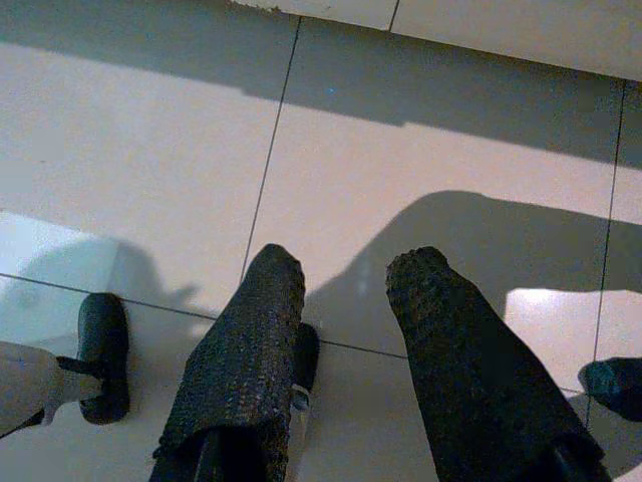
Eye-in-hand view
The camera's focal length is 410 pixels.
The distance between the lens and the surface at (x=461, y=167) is 64.8 cm.
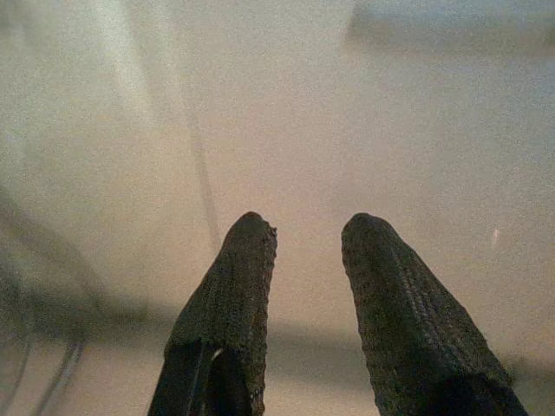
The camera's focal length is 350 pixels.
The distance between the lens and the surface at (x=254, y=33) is 34.6 cm.
